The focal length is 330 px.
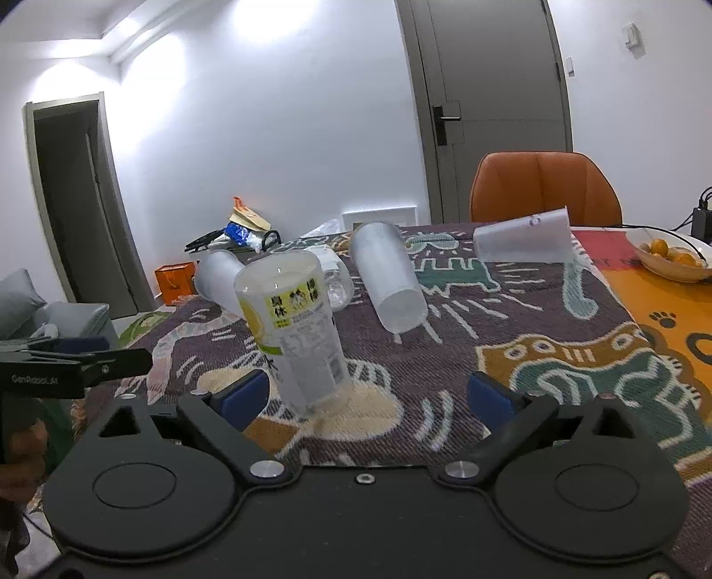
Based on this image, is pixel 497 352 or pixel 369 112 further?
pixel 369 112

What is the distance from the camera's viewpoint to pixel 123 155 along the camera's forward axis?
204.9 centimetres

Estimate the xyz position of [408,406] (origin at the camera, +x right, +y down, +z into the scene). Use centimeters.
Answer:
(3.5, 8.8, 25.5)

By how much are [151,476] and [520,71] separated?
2009mm

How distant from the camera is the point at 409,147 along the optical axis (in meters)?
1.711

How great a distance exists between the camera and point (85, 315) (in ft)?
3.951

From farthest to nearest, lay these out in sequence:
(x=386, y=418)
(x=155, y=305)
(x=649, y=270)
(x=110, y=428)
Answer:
(x=155, y=305) > (x=649, y=270) > (x=386, y=418) > (x=110, y=428)

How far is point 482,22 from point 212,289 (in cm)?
189.9

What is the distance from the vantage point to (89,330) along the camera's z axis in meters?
1.167

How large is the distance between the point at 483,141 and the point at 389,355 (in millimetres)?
1674

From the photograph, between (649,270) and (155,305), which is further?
(155,305)

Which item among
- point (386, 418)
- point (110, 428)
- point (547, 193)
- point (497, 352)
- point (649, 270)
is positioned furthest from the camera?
point (547, 193)

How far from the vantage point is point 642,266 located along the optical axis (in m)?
0.409

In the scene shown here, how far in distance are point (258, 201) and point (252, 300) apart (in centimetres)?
207.2

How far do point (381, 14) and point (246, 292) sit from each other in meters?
1.972

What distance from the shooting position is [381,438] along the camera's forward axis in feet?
0.759

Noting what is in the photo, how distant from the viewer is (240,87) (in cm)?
173.1

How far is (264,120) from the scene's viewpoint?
1.805 meters

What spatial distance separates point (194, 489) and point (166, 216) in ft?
9.277

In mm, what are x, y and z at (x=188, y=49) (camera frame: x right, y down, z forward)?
(-1269, -1767, 1634)

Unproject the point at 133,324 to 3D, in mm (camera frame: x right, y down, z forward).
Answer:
(-1927, 231, 2275)

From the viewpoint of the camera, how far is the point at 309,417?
26.0cm
